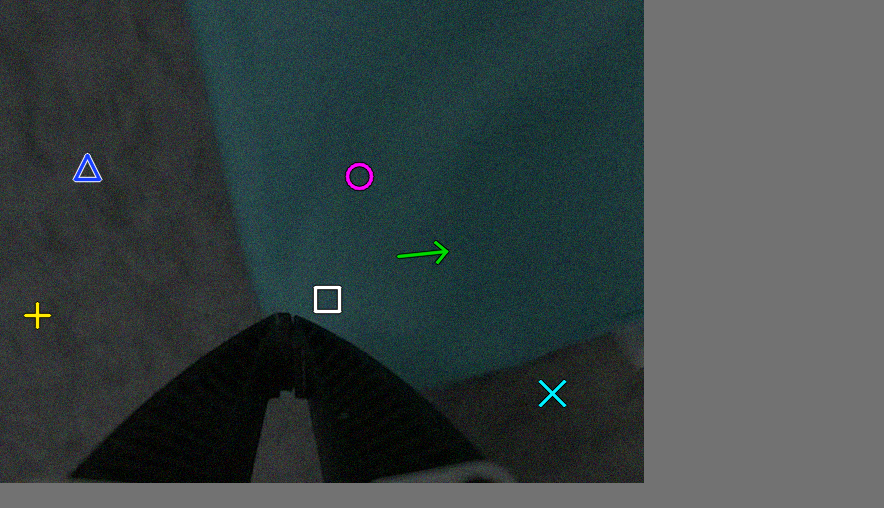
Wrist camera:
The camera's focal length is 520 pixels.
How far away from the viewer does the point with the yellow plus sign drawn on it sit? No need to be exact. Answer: 0.18 metres
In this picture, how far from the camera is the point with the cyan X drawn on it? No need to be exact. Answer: 0.20 metres
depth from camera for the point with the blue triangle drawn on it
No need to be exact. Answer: 0.18 metres
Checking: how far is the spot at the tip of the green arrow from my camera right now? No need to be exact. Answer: 0.18 metres
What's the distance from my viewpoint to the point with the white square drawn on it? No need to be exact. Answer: 0.18 metres
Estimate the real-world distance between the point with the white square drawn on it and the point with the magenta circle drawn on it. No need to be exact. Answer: 0.04 metres
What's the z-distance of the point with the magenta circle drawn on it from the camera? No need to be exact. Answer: 0.18 metres
